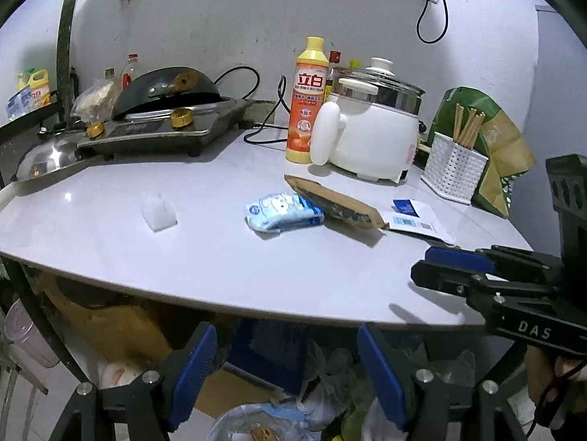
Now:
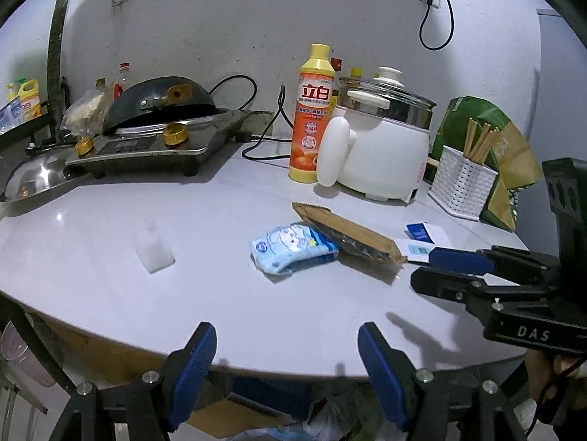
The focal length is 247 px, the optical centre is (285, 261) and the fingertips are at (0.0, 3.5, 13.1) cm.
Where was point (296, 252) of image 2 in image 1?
[285, 214]
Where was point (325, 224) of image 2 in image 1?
[313, 192]
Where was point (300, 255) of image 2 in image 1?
[288, 216]
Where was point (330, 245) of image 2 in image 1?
[316, 209]
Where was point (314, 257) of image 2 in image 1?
[301, 219]
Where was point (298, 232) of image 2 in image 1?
[287, 199]
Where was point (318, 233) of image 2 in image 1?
[306, 200]
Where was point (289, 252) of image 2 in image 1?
[278, 214]
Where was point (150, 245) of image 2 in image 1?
[155, 206]
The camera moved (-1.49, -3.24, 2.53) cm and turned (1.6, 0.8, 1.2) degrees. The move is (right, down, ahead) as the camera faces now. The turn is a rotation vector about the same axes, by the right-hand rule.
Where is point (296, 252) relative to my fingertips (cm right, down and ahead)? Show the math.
Match in image 1: (285, 214)
Lens distortion: small
Without the rotation = (285, 214) rotated by (-1.6, -0.8, -1.2) degrees = (281, 221)
Shift in y = 221 - 252 = -31 px
Pixels from centre = 221 - 261 = -40 px
Depth = (focal length · move down - pixels from centre · move ahead) / shift = (247 · (-3.24) - (-40) · 2.53) / (-31) = (-800.28 - (-101.2)) / (-31) = -699.08 / (-31) = 22.6 cm
Right of the camera = (x - centre x) · depth / focal length = (296 - 285) · 22.6 / 247 = 1.0 cm
Down from the camera = (y - centre y) · depth / focal length = (252 - 261) · 22.6 / 247 = -0.8 cm
Offset = (right, down, depth) - fingertips = (1.0, -0.8, 22.6) - (0.0, 3.5, 13.1) = (1.0, -4.3, 9.5) cm
Between the fingers? no
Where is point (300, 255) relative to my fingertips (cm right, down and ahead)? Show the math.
Match in image 1: (288, 216)
Lens distortion: small
Without the rotation = (288, 216) rotated by (-1.6, -0.8, -1.2) degrees = (284, 223)
Shift in y = 223 - 255 = -32 px
Pixels from centre = 223 - 261 = -38 px
Depth = (focal length · move down - pixels from centre · move ahead) / shift = (247 · (-3.24) - (-38) · 2.53) / (-32) = (-800.28 - (-96.14)) / (-32) = -704.14 / (-32) = 22.0 cm
Right of the camera = (x - centre x) · depth / focal length = (300 - 285) · 22.0 / 247 = 1.3 cm
Down from the camera = (y - centre y) · depth / focal length = (255 - 261) · 22.0 / 247 = -0.5 cm
Offset = (right, down, depth) - fingertips = (1.3, -0.5, 22.0) - (0.0, 3.5, 13.1) = (1.3, -4.0, 8.9) cm
Between the fingers? no
